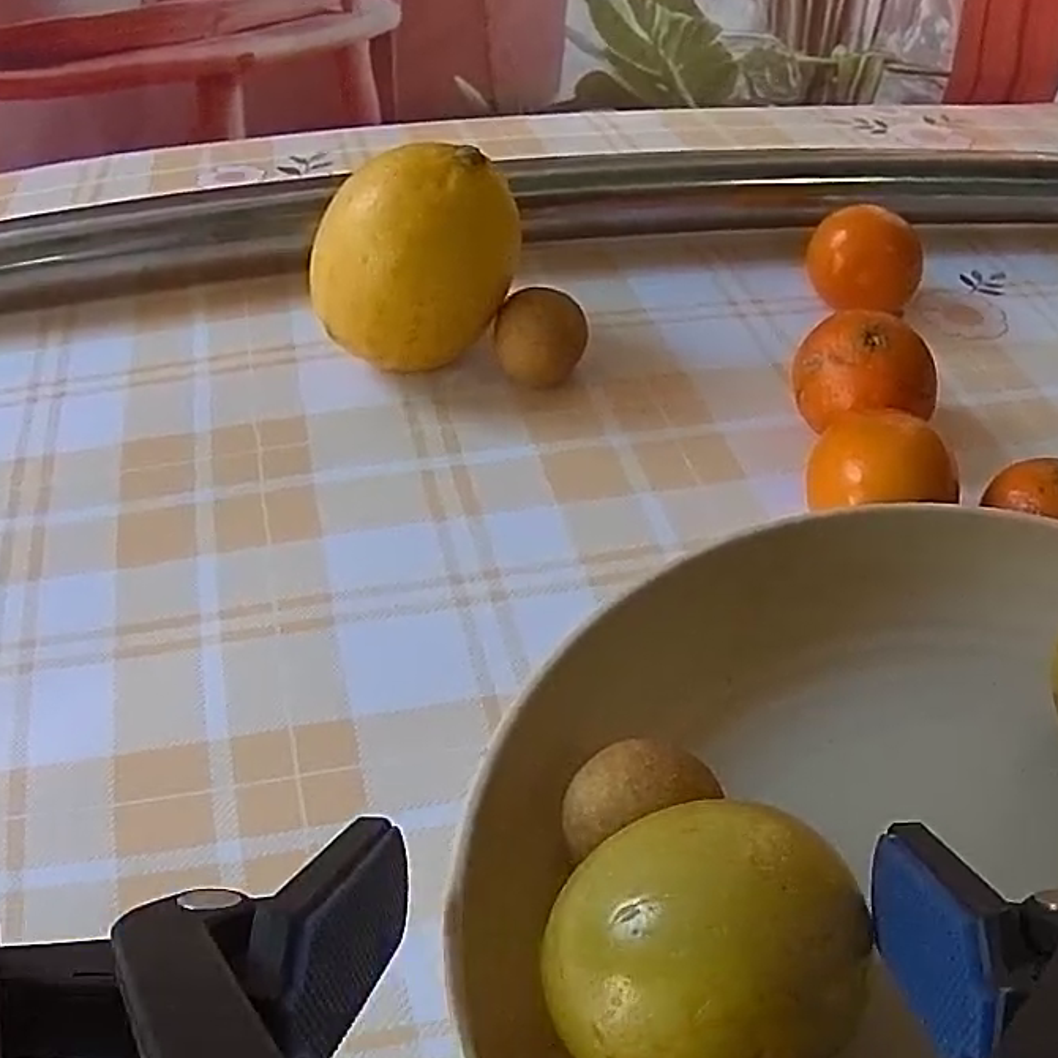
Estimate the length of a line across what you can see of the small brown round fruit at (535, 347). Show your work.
True size: about 2.8 cm
Opposite edges: (523, 386), (555, 289)
Size in pixels = sqrt((555 - 523)^2 + (386 - 289)^2) = 102 px
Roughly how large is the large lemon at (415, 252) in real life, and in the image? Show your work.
True size: about 6.1 cm
Opposite edges: (362, 359), (468, 146)
Size in pixels = sqrt((468 - 362)^2 + (359 - 146)^2) = 238 px
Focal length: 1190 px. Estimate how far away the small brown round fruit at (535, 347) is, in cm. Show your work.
Distance from the camera = focal length * true size / size in pixels = 1190 * 2.8 / 102 = 32.7 cm
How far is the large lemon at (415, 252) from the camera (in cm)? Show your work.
Distance from the camera = focal length * true size / size in pixels = 1190 * 6.1 / 238 = 30.5 cm
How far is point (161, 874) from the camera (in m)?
0.200
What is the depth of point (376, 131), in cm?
46.0
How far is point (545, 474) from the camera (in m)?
0.292
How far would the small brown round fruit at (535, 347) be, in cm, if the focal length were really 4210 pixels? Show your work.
Distance from the camera = focal length * true size / size in pixels = 4210 * 2.8 / 102 = 115.6 cm
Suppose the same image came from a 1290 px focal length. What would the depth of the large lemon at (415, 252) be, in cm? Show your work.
Distance from the camera = focal length * true size / size in pixels = 1290 * 6.1 / 238 = 33.1 cm
